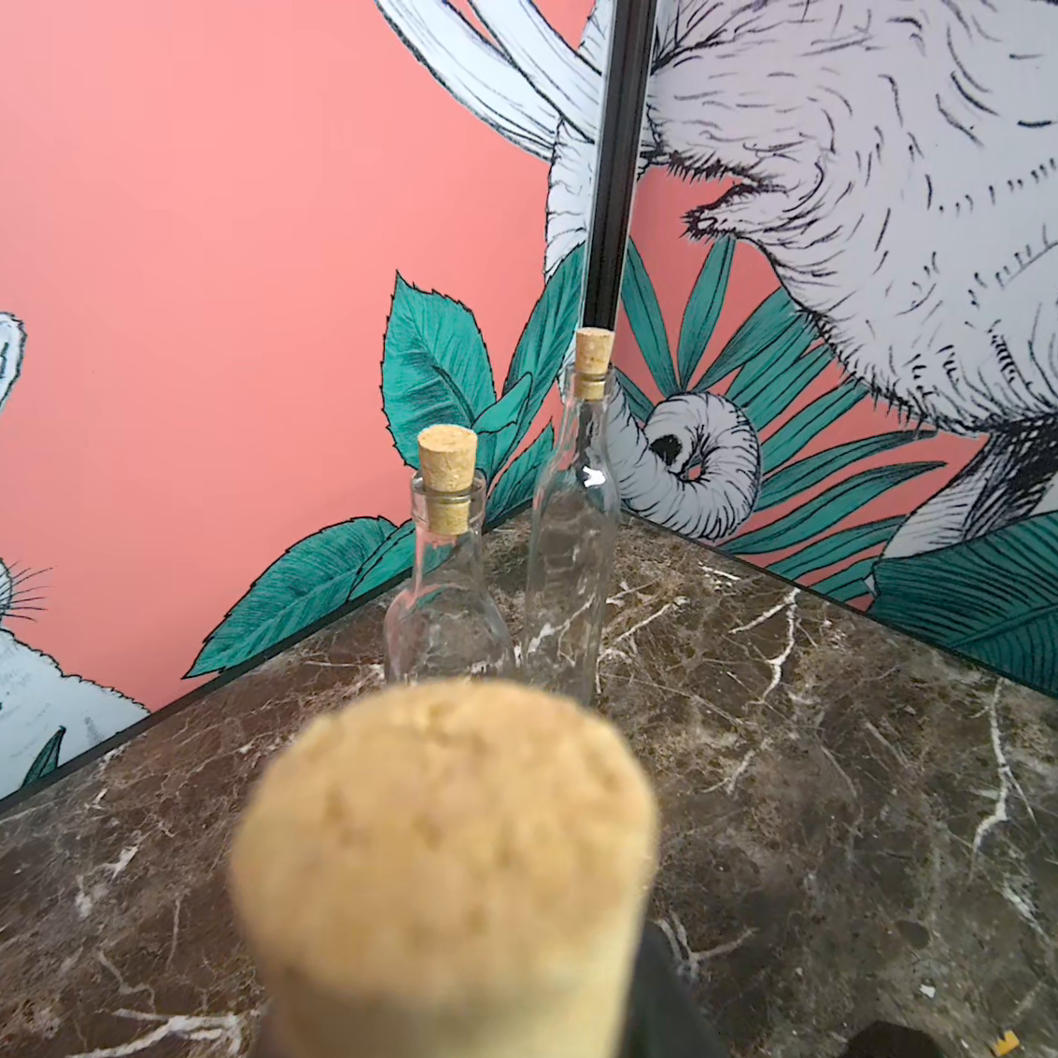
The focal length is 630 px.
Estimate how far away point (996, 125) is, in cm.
49.0
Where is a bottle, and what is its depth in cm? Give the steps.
Pixel: (579, 487)
Endpoints: (533, 508), (619, 519)
Span in pixels = √((619 - 533)² + (519 - 508)²) = 87 px
True span ≈ 5.4 cm
Depth = focal length × true span / span in pixels = 630 × 5.4 / 87 = 39.1 cm
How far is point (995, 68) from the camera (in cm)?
48.0
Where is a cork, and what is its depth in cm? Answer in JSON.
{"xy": [591, 336], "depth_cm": 35.5}
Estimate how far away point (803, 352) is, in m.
0.644
